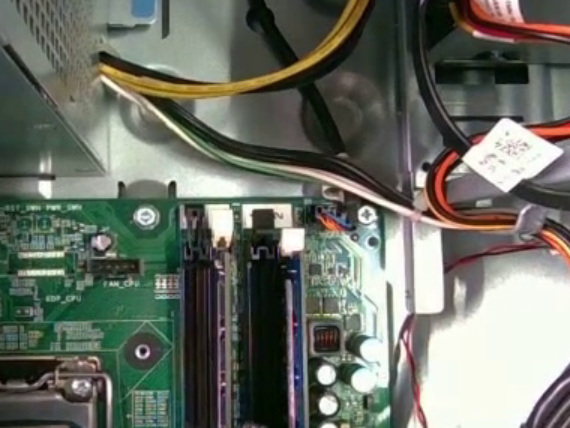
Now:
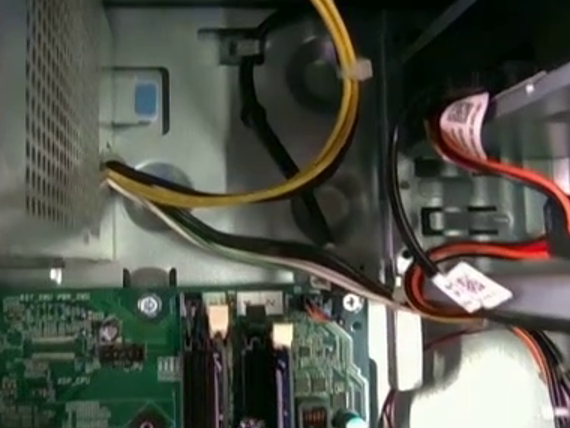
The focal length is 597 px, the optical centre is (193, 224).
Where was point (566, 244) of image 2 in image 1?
out of view
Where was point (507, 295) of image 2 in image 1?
[557, 153]
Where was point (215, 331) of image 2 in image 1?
[218, 237]
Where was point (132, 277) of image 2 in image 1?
[128, 189]
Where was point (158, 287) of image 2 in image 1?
[155, 198]
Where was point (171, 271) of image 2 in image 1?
[171, 183]
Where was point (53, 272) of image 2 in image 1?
[42, 184]
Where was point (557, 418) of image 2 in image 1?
out of view
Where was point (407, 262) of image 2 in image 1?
[426, 171]
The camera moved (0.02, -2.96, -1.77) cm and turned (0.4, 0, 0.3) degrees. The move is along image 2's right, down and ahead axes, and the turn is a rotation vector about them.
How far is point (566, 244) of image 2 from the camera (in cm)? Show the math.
Match in image 1: out of view, so can't triangulate
Depth: about 14.3 cm
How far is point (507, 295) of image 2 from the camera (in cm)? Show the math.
Match in image 1: (557, 153)
Lens distortion: small
Without the rotation = (557, 153) rotated by (-0.4, 0, -0.3) degrees = (556, 155)
Parallax in y = 155 - 295 = -140 px
Pixels from centre = 155 - 224 = -69 px
Depth = (focal length * move down - pixels from centre * move ahead) / parallax = (597 * (-2.96) - (-69) * (-1.77)) / (-140) = (-1767.12 - 122.13) / (-140) = -1889.25 / (-140) = 13.5 cm
